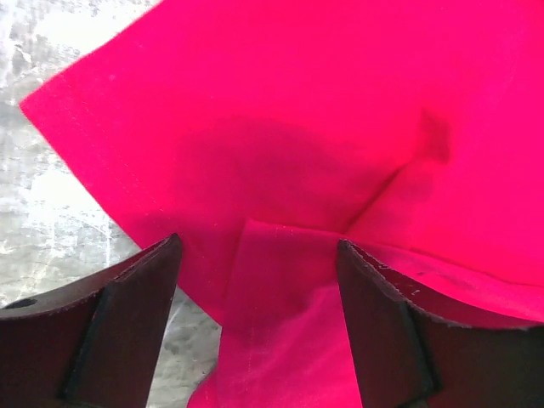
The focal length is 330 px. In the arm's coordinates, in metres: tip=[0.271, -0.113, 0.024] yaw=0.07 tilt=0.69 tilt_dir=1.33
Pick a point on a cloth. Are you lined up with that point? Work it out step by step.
Cloth: pixel (267, 131)
Where the gripper would land if lowered straight down: (253, 238)
Offset right in the image: about 0.006 m
Offset up in the image: about 0.050 m
Image right, in the arm's axes = (cos(yaw), sin(yaw)) = (cos(0.07), sin(0.07)) = (0.998, 0.070)
Image up, in the arm's axes = (-sin(yaw), cos(yaw)) = (-0.070, 0.998)
Move = offset right * image right + offset up * image up = 0.006 * (0.998, 0.070) + 0.050 * (-0.070, 0.998) = (0.002, 0.050) m
New position = tip + move = (0.271, -0.113) + (0.002, 0.050) = (0.273, -0.063) m
Distance to move = sqrt(0.002^2 + 0.050^2) = 0.050 m
Lined up (within 0.02 m)? 0.050 >= 0.02, so no
